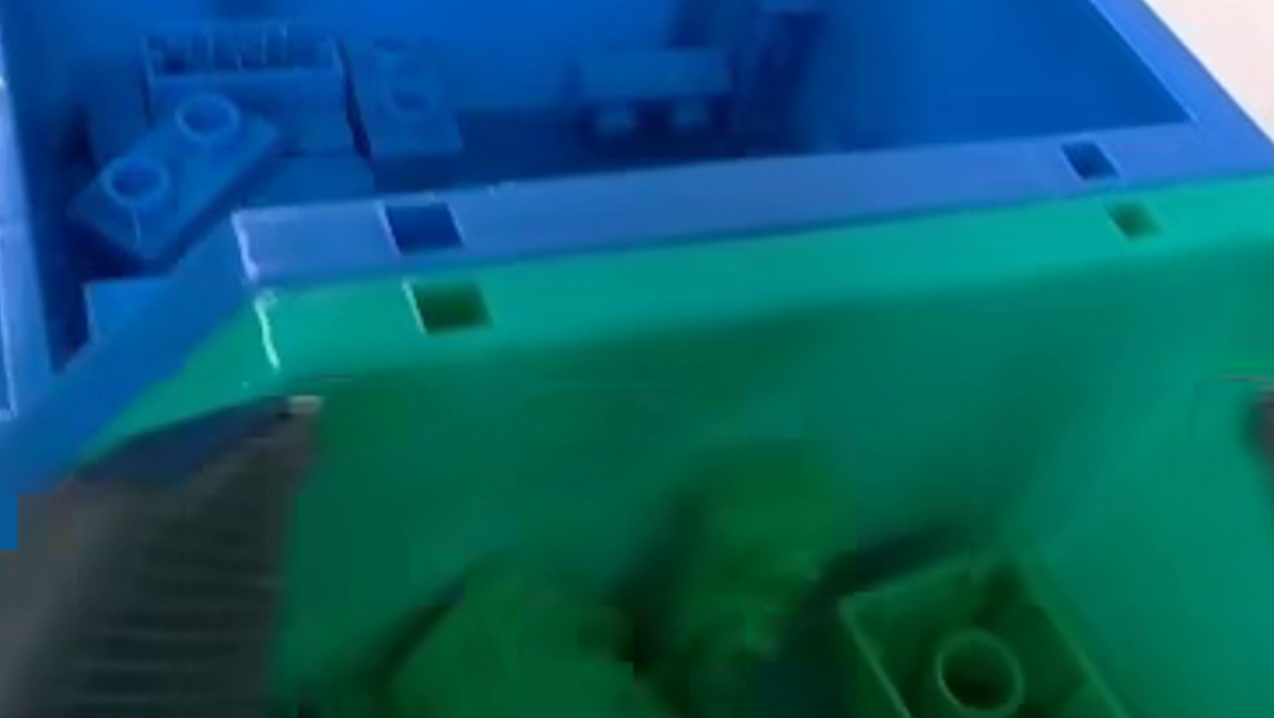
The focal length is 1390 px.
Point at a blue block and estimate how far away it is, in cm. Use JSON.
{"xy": [197, 166], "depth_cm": 20.2}
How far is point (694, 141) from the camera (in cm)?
27.1
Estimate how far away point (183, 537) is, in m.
0.078
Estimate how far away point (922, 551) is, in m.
0.206
